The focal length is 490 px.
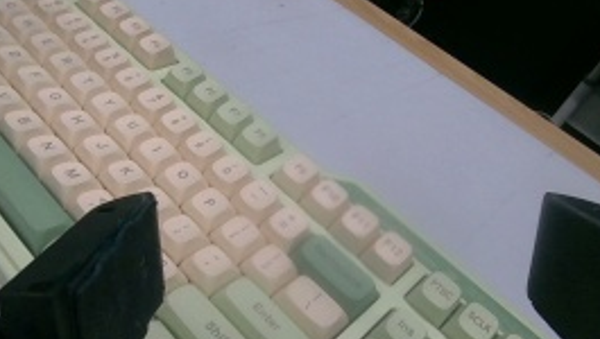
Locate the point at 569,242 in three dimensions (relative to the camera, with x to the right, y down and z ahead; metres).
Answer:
(0.048, 0.013, 0.087)

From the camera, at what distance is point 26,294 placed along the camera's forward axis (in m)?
0.062

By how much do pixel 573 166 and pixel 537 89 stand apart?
4.468 feet

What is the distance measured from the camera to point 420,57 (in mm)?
497

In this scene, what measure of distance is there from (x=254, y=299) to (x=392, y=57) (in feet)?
1.052

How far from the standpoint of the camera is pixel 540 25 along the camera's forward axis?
1587mm

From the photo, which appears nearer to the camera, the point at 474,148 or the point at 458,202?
the point at 458,202

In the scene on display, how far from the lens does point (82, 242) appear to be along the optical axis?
0.077m

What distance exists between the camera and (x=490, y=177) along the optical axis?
35.1 centimetres

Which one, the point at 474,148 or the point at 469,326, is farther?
the point at 474,148

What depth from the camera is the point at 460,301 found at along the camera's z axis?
207 mm

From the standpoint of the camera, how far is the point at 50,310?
62mm

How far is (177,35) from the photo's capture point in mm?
366

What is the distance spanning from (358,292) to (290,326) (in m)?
0.032

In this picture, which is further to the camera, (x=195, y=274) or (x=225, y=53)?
(x=225, y=53)

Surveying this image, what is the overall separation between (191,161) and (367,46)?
27.1 centimetres

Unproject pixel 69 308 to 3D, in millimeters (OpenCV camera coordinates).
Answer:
(-30, 18, 64)

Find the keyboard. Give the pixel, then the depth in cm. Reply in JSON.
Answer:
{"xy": [55, 80], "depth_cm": 24.8}
